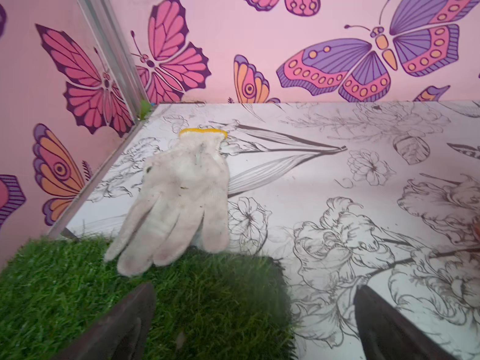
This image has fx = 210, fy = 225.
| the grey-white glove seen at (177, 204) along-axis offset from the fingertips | 0.137 m |
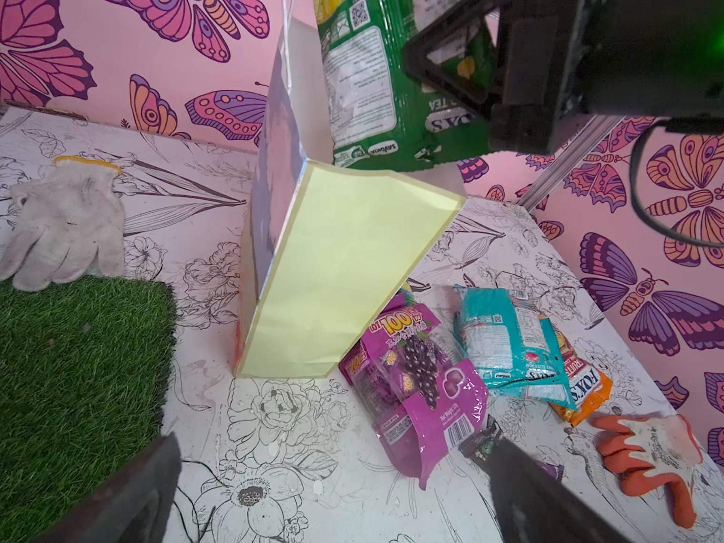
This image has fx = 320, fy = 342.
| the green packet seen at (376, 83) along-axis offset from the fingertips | 0.175 m |
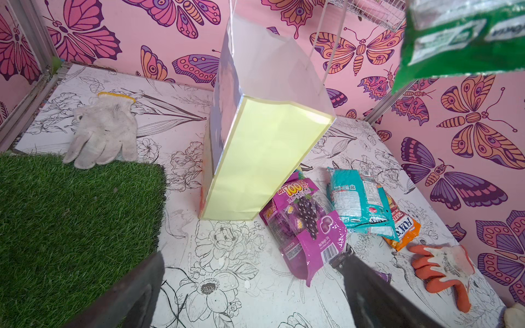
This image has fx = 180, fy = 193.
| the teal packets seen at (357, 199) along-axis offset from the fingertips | 0.298 m |
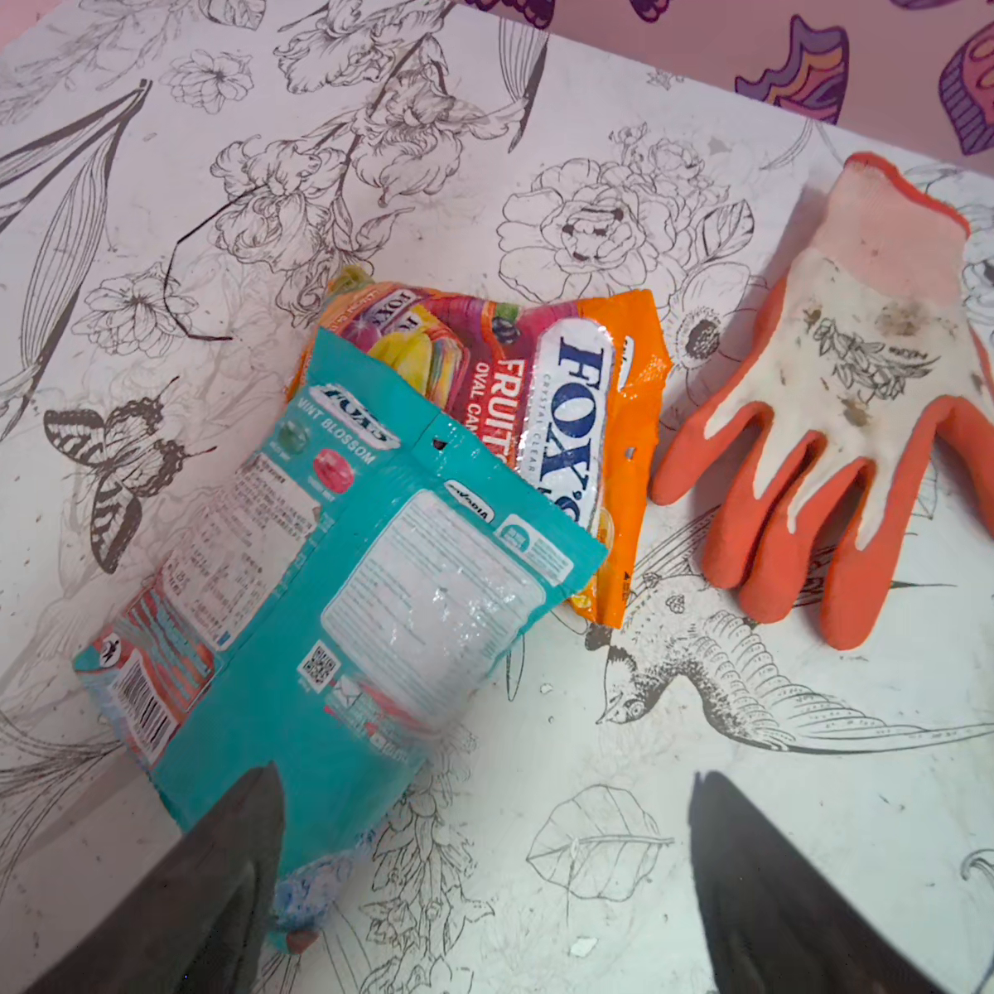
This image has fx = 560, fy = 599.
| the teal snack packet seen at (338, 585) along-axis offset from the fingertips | 0.097 m |
